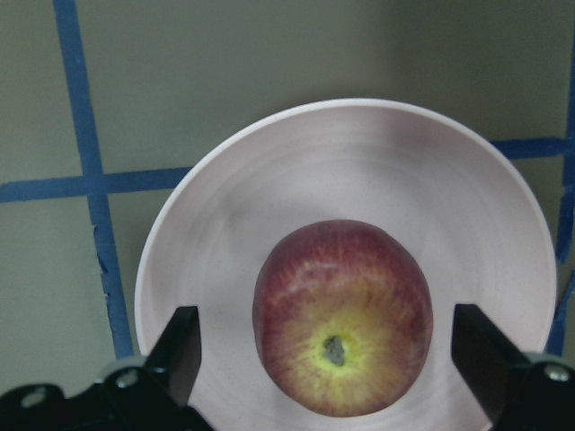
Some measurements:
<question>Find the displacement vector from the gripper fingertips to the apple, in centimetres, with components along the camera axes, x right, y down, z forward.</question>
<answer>0.5, 0.2, -1.0</answer>
